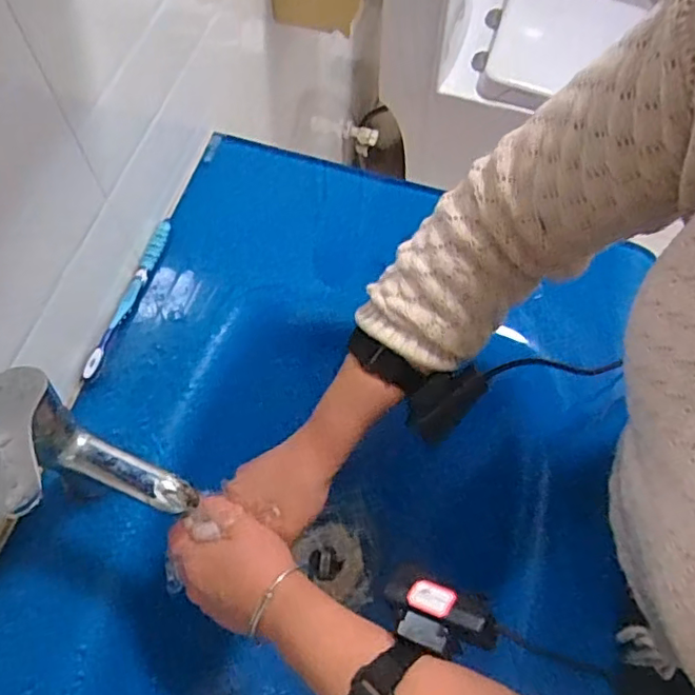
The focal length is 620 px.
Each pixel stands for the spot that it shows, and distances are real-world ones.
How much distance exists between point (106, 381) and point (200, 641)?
0.24 meters

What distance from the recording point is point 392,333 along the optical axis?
435mm

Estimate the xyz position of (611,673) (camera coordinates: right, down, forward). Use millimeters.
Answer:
(224, 277, 524)

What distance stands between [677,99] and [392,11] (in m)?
0.95

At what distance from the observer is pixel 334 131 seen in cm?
143.9

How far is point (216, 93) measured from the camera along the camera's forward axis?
126.7cm

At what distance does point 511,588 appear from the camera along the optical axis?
0.59 metres

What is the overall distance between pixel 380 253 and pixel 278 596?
36.9 centimetres

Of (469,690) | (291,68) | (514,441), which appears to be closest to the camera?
(469,690)

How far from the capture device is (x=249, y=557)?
443 millimetres

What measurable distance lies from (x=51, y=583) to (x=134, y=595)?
6.6 cm

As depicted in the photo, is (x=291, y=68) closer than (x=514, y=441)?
No

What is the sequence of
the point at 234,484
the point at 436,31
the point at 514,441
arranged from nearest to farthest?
1. the point at 234,484
2. the point at 514,441
3. the point at 436,31

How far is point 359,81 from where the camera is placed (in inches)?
55.06

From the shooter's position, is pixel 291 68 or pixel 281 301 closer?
pixel 281 301

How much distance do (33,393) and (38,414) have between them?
0.047ft

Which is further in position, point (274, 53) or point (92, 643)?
point (274, 53)

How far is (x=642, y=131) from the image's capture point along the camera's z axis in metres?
0.31

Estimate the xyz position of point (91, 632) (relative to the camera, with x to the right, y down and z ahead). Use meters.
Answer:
(-0.208, 0.231, 0.501)

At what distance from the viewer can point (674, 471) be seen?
293 mm

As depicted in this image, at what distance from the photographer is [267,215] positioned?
671 millimetres

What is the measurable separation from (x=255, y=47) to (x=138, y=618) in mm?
1086

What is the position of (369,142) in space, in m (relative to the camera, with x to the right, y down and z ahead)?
(0.051, -0.482, 1.453)
